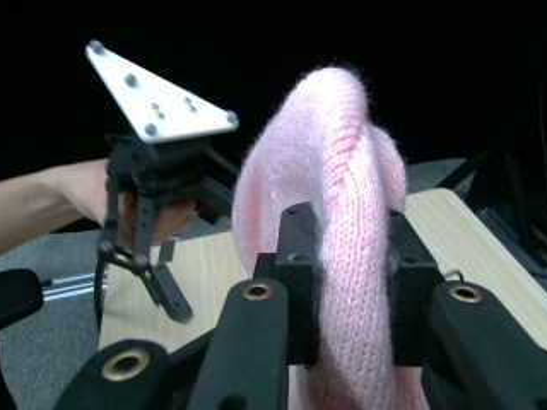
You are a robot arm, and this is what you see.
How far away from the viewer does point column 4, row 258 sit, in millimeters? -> about 1523 millimeters
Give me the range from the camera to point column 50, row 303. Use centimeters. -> about 135.7 centimeters
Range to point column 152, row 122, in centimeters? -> about 22.4 centimeters
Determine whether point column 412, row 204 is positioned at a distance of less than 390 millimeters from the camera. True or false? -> false
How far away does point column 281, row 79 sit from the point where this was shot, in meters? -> about 1.065 meters
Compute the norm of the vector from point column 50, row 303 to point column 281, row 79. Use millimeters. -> about 1106 millimeters
